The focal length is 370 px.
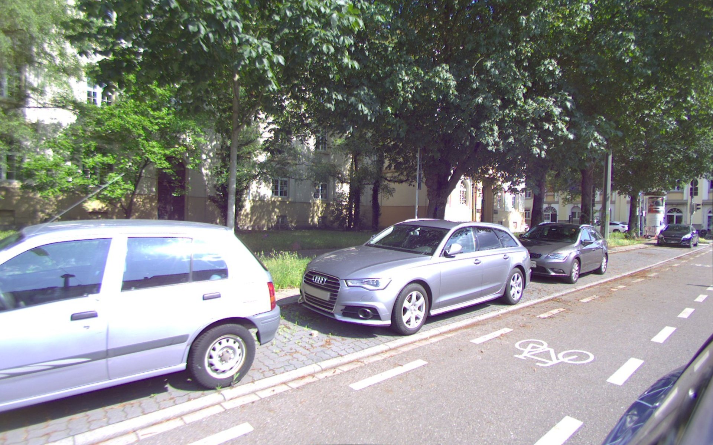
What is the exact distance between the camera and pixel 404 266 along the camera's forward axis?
4873 mm

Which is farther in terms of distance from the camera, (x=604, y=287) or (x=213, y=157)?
(x=213, y=157)

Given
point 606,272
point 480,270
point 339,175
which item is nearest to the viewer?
point 480,270

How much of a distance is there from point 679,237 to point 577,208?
31.1m

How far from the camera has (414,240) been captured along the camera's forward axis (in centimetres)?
724

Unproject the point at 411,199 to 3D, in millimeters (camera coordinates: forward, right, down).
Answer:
(32360, 5235, -1581)

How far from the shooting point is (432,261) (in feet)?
16.9

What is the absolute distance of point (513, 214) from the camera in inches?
1583

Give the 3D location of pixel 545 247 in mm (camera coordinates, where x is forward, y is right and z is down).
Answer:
(9150, 4817, 705)

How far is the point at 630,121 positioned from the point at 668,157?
17871 millimetres

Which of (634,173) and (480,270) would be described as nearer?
(480,270)

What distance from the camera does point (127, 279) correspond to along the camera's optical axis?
3.68 metres

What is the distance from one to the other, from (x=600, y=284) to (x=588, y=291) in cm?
142

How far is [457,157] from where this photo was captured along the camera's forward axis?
10929 millimetres

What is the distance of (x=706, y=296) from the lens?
303 inches

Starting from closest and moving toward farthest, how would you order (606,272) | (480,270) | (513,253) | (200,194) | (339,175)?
(480,270) → (513,253) → (606,272) → (200,194) → (339,175)

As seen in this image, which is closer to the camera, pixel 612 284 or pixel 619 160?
pixel 612 284

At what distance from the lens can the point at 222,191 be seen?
22862 millimetres

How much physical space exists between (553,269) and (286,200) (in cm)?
2314

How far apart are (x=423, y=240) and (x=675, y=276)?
9002 millimetres

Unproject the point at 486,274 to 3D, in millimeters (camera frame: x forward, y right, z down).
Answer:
(5942, 2166, 874)

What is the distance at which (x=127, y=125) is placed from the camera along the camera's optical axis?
15.4 m

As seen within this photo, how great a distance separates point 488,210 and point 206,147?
27069 millimetres
